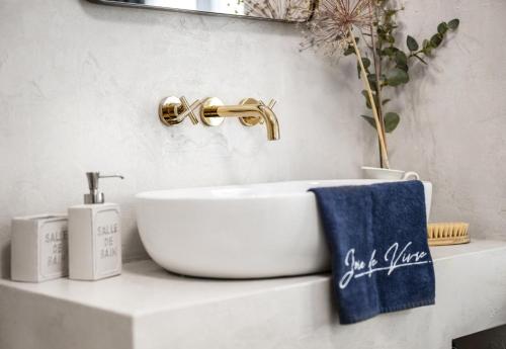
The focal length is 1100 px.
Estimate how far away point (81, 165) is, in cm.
208.1
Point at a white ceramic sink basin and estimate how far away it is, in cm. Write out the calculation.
Location: (239, 230)
Opposite edges: (140, 232), (427, 215)
Apparent size = √((427 − 140)² + (232 − 215)²) = 288 px
Physical size ≈ 48.9 cm
Distance from the camera = focal length × physical size ÷ apparent size = 1100 × 48.9 ÷ 288 = 186.8 cm
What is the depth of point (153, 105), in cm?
218.7
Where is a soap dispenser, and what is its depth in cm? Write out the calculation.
Location: (94, 235)
Opposite edges: (93, 279), (97, 172)
Apparent size = √((97 − 93)² + (279 − 172)²) = 107 px
Physical size ≈ 18.7 cm
Distance from the camera = focal length × physical size ÷ apparent size = 1100 × 18.7 ÷ 107 = 192.2 cm
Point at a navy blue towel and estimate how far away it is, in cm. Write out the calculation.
Location: (377, 248)
Opposite edges: (366, 185), (388, 312)
Apparent size = √((388 − 366)² + (312 − 185)²) = 129 px
Physical size ≈ 22.8 cm
Distance from the camera = focal length × physical size ÷ apparent size = 1100 × 22.8 ÷ 129 = 194.4 cm
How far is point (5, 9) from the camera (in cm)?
199.2
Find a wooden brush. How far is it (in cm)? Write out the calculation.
Location: (447, 233)
Opposite edges: (427, 234), (467, 233)
Apparent size = √((467 − 427)² + (234 − 233)²) = 40 px
Physical size ≈ 8.2 cm
Distance from the camera = focal length × physical size ÷ apparent size = 1100 × 8.2 ÷ 40 = 225.5 cm
